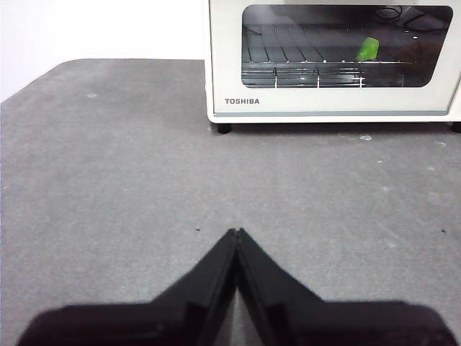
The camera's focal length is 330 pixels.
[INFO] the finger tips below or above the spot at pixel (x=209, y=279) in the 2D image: Above.
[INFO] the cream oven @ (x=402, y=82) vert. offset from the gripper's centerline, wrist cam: Up 4 cm.
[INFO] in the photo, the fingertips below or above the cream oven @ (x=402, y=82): Below.
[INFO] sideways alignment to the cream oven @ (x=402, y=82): Right 20 cm.
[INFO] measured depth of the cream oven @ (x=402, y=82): 39 cm.
